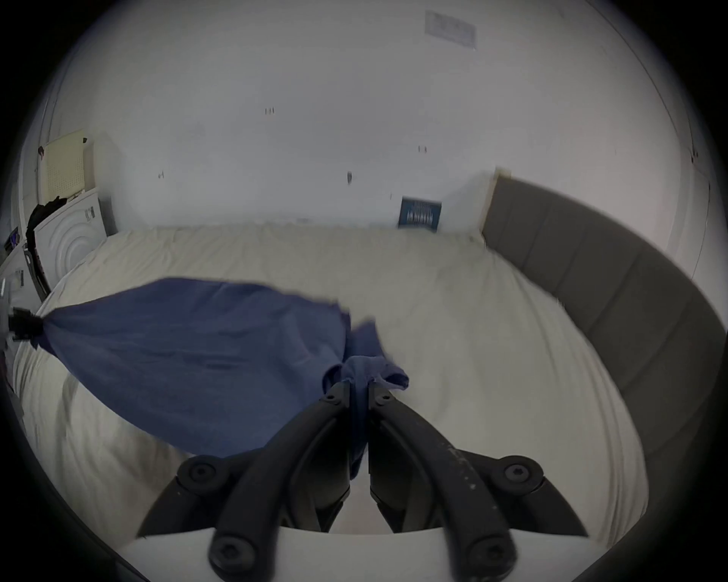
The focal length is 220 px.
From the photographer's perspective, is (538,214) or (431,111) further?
(431,111)

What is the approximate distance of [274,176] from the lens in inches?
29.03

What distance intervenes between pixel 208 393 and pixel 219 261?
392mm

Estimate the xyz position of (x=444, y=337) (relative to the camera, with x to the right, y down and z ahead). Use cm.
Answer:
(13.2, 7.6, 33.5)

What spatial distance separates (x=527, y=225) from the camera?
51.5 centimetres

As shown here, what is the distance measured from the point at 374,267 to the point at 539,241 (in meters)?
0.484

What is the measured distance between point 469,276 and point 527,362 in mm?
277

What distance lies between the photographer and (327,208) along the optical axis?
0.833 m

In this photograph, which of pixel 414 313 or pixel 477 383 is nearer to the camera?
pixel 477 383

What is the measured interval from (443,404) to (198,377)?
0.327 meters

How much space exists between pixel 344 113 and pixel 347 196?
1.109 feet

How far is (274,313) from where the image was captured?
0.324 metres

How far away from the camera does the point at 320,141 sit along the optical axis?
2.222ft

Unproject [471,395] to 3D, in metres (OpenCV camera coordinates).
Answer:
(0.147, 0.141, 0.249)

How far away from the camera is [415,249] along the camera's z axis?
0.634 m

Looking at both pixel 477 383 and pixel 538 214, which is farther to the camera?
pixel 538 214

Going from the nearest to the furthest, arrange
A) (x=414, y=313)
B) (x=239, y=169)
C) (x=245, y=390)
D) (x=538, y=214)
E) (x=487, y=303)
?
(x=245, y=390), (x=414, y=313), (x=487, y=303), (x=538, y=214), (x=239, y=169)

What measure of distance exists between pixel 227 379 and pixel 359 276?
0.333 metres

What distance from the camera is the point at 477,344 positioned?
32.3 centimetres

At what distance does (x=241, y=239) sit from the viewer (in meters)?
0.608

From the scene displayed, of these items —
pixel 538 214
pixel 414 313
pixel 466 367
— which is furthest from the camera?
pixel 538 214

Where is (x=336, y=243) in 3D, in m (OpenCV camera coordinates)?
(-0.083, -0.145, 0.629)

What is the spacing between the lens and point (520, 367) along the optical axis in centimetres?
28.0
